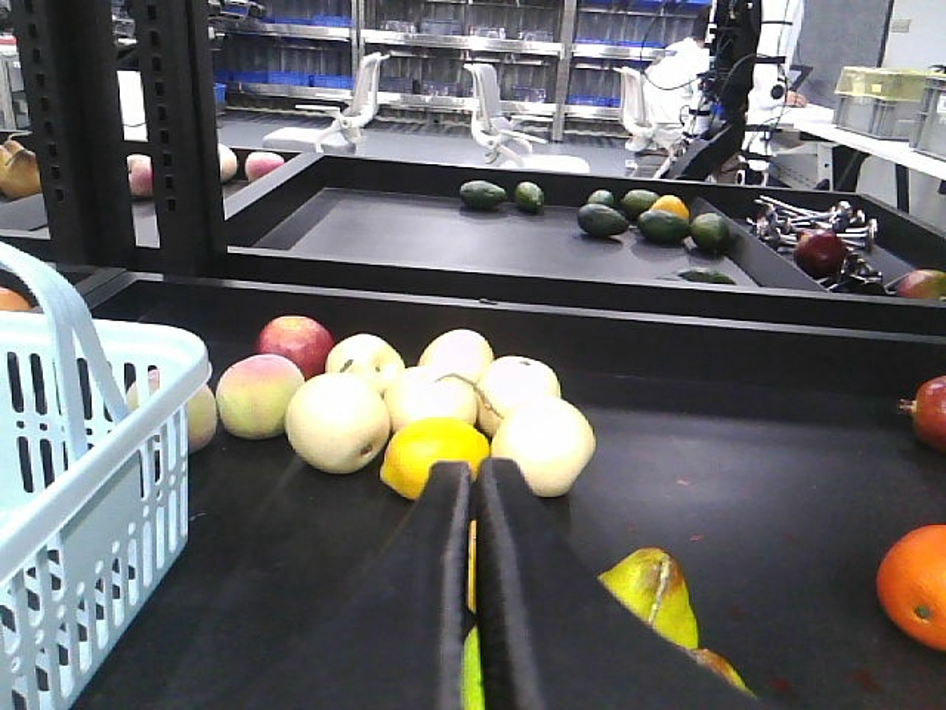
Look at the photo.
Do you know how far the fingertips are from the basket handle? In metres, please.
0.283

